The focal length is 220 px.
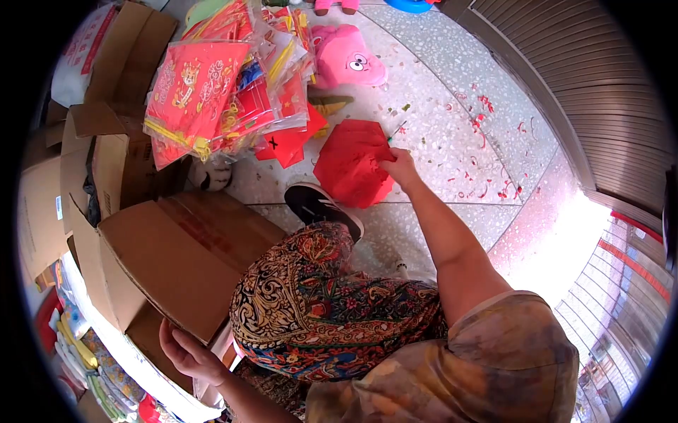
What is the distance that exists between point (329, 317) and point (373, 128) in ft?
1.377

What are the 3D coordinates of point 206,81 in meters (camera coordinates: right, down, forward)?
(-0.214, -0.206, 0.220)

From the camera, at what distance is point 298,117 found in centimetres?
40.3

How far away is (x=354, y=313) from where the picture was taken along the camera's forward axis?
0.697 ft

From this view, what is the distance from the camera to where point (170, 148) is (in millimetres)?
283

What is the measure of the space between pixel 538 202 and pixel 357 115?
0.681m

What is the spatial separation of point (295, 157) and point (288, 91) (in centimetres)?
14.5

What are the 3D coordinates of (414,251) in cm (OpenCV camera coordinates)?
(19.0, 9.4, 62.1)

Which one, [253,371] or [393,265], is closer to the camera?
[253,371]

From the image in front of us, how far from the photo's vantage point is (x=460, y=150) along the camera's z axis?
527mm

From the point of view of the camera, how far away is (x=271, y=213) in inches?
23.65

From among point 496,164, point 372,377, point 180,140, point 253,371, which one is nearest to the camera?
point 372,377

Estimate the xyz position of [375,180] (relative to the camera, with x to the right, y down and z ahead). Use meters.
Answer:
(0.057, -0.091, 0.491)

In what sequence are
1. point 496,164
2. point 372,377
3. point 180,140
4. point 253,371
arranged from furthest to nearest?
point 496,164 → point 253,371 → point 180,140 → point 372,377

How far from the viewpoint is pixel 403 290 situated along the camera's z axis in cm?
29.5

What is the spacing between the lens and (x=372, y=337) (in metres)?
0.209

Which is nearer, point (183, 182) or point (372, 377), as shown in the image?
point (372, 377)

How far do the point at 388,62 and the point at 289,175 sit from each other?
1.368 ft

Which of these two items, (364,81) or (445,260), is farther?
(364,81)

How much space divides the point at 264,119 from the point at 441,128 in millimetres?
444

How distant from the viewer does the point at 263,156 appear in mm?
483

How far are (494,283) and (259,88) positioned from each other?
454 mm

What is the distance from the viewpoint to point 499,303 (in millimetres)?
141
